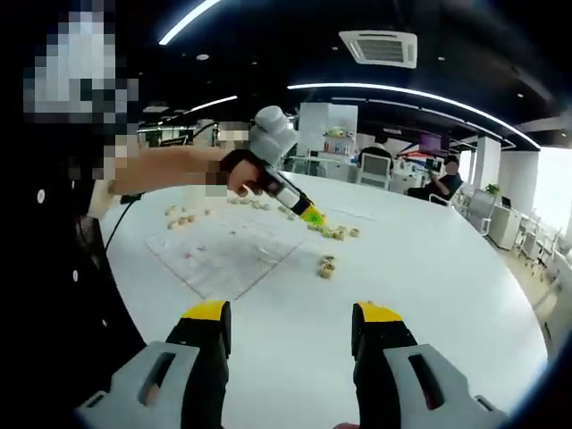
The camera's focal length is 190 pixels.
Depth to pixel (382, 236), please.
0.429 metres
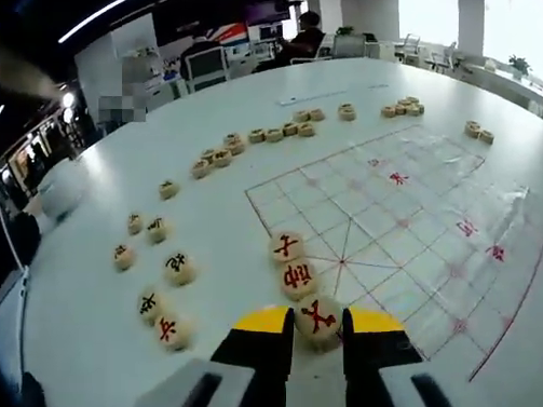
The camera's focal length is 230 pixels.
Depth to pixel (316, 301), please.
0.108 metres
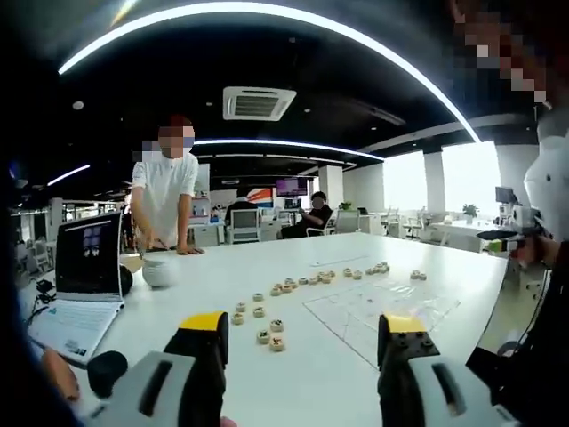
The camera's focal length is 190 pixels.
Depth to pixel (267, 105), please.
2.194 metres
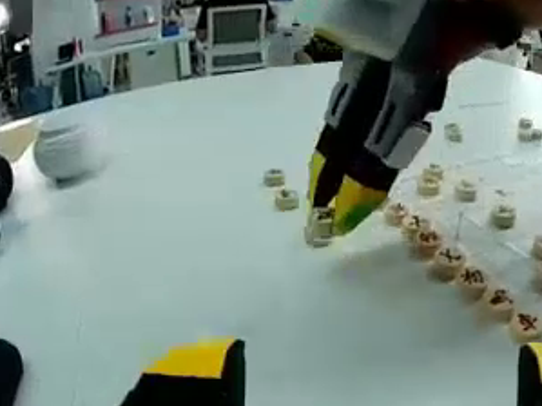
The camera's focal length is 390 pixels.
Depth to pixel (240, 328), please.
0.266 metres
